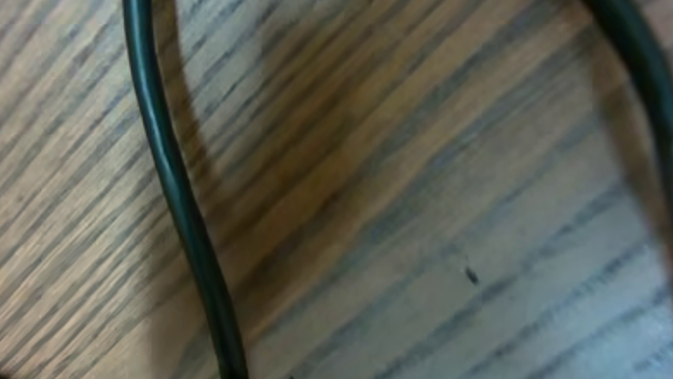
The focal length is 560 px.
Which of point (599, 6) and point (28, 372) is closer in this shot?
point (599, 6)

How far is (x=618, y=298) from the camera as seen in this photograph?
0.338ft

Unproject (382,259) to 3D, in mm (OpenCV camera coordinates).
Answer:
(8, 13, 103)

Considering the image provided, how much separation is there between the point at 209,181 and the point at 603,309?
0.240 ft

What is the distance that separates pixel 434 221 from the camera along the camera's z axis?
0.101 m

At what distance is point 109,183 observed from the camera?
0.334 ft

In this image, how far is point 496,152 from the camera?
0.097 m

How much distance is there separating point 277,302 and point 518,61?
0.193 feet

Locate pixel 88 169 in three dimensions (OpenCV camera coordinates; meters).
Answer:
(-0.047, -0.004, 0.101)

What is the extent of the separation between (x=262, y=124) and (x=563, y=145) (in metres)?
0.049

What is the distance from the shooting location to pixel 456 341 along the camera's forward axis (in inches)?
4.20

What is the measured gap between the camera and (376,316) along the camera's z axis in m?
0.106

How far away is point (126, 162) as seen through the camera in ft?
0.330

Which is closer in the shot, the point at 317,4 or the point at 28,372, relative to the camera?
the point at 317,4

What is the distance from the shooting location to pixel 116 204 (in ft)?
0.337

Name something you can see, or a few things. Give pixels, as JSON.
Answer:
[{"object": "cables", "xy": [162, 138]}]

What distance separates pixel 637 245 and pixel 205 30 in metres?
0.081
